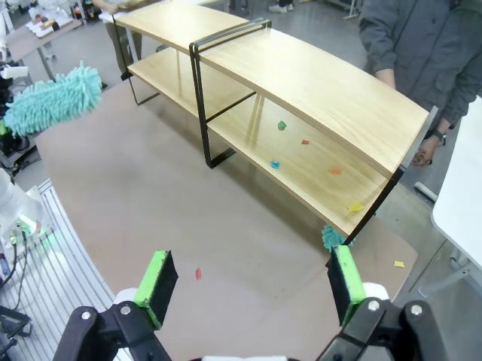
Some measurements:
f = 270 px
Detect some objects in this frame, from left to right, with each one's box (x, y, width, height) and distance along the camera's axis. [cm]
- wooden shelf: [116, 2, 131, 52]; 55.6 cm
- wooden shelf: [129, 48, 123, 69]; 75.0 cm
- wooden shelf: [200, 29, 228, 148]; 36.3 cm
- wooden shelf: [208, 95, 179, 140]; 52.1 cm
- yellow paper scrap: [348, 202, 17, 10]; 48.9 cm
- white table: [419, 97, 63, 199]; 67.0 cm

